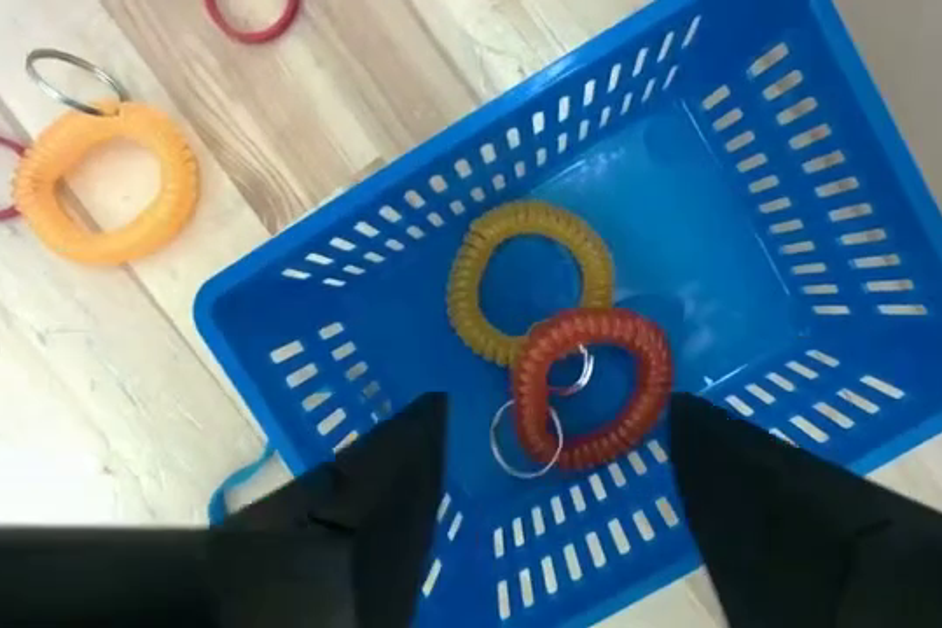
The arm's lateral step to align the jaws with the blue bin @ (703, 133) is 0.050m to the right.
The remaining forward travel before the fingers are even with the blue bin is 0.086m.
